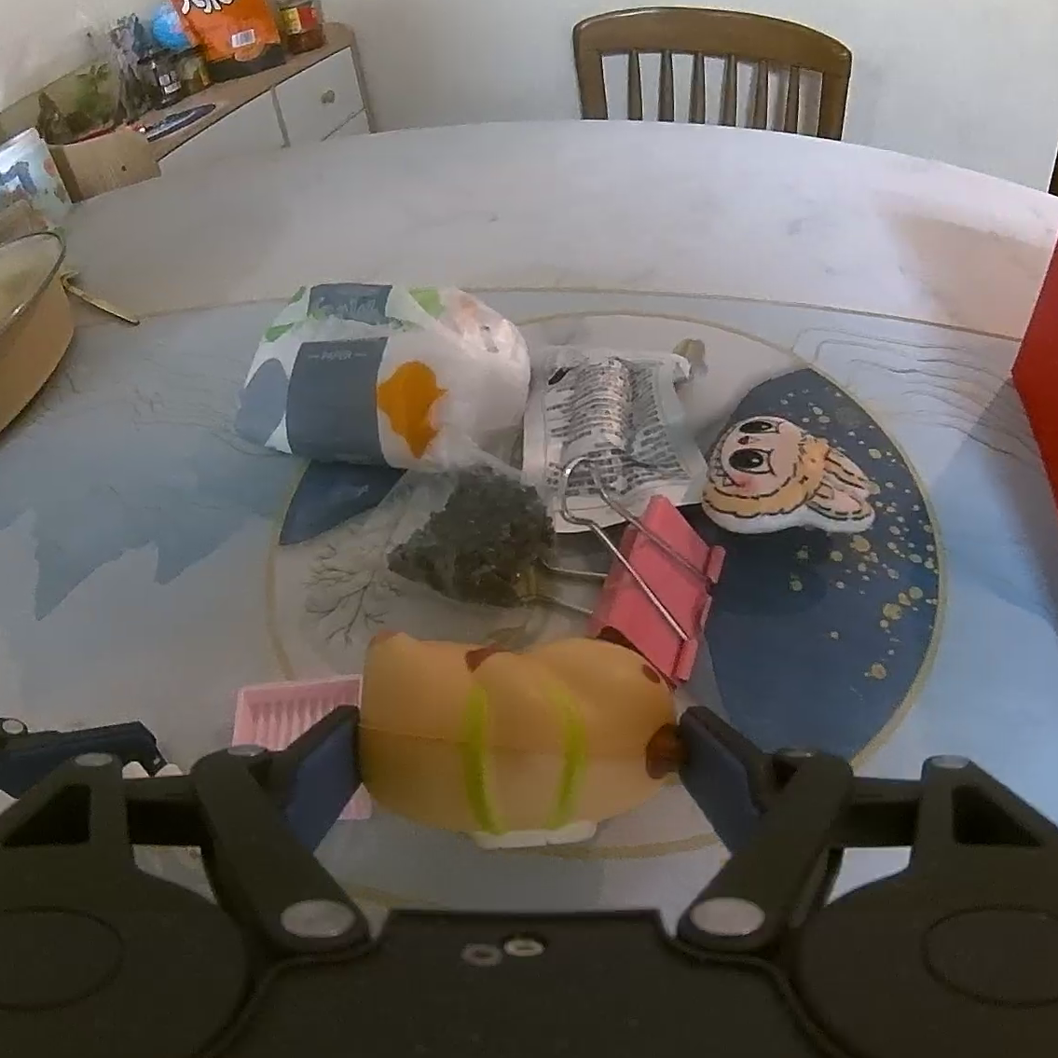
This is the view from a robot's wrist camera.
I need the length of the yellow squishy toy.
about 2.1 inches

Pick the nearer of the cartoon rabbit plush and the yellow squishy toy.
the yellow squishy toy

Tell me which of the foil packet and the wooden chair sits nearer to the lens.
the foil packet

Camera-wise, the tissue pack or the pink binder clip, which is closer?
the pink binder clip

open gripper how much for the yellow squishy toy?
about 1.4 inches

